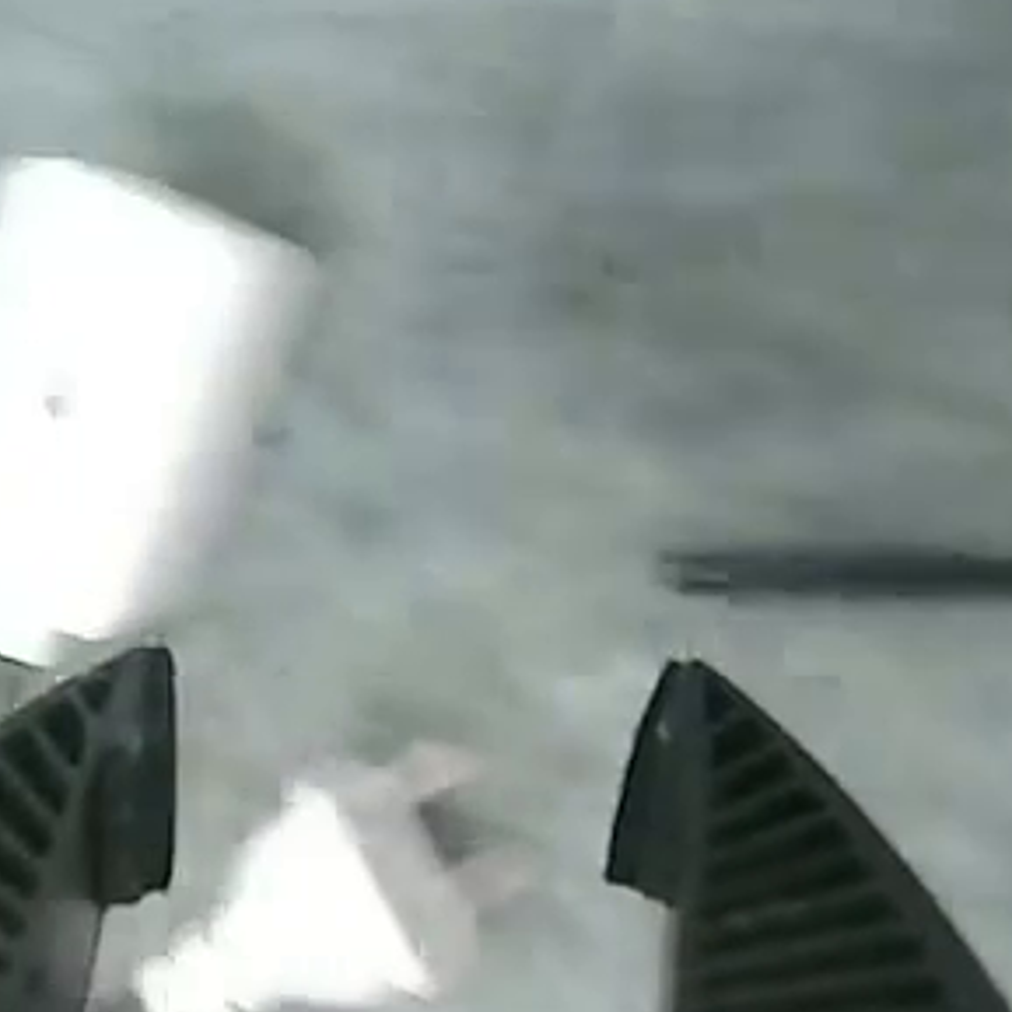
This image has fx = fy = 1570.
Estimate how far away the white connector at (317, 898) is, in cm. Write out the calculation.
Actual span: about 2.4 cm
Opposite edges: (291, 791), (344, 1005)
Span in the image = sqrt((344 - 291)^2 + (1005 - 791)^2) = 220 px
Depth = focal length * actual span / span in the image = 1570 * 2.4 / 220 = 17.1 cm
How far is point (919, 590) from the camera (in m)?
0.168
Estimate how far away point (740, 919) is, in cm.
9.9
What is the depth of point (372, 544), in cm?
19.0
